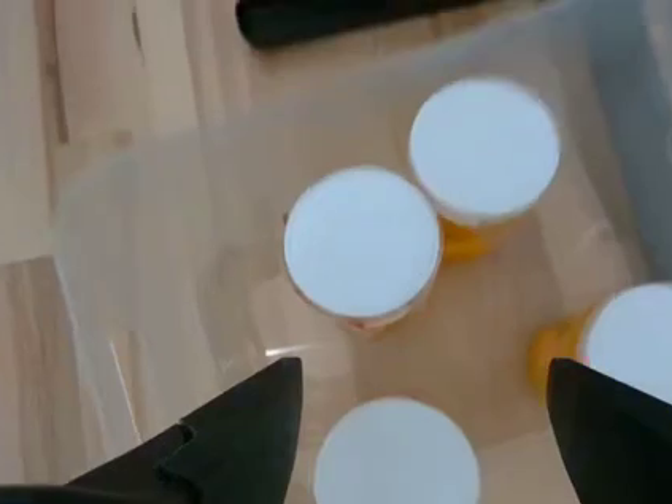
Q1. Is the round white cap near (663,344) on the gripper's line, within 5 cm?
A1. no

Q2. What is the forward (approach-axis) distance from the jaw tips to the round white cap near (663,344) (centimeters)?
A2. 3.1 cm

